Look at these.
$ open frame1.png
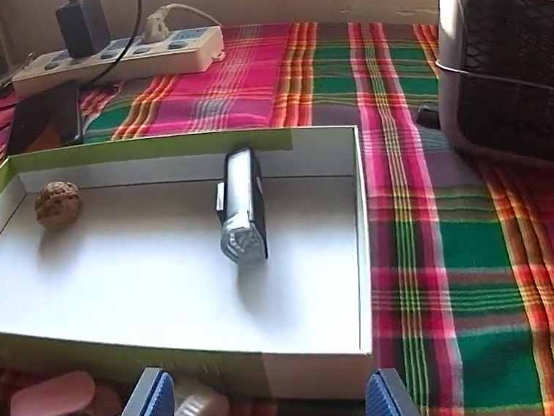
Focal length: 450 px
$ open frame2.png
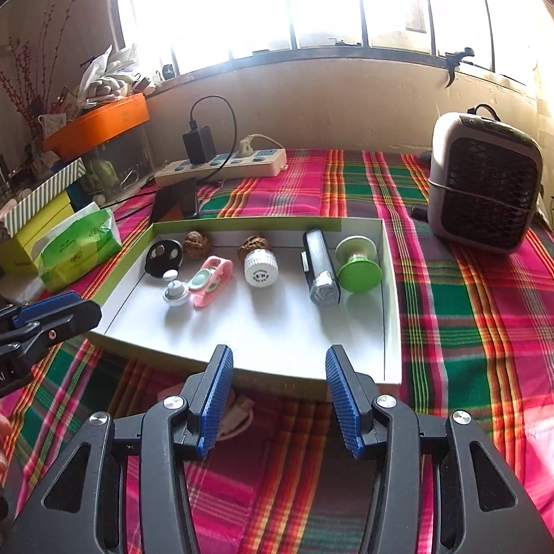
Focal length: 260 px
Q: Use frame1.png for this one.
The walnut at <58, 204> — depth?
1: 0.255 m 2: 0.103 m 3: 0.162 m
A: 1
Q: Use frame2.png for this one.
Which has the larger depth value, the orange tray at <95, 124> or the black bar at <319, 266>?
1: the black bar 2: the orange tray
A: 2
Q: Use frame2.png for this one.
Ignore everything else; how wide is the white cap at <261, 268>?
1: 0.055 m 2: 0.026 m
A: 2
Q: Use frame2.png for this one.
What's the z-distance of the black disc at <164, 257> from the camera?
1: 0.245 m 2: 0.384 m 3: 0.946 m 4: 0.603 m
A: 1
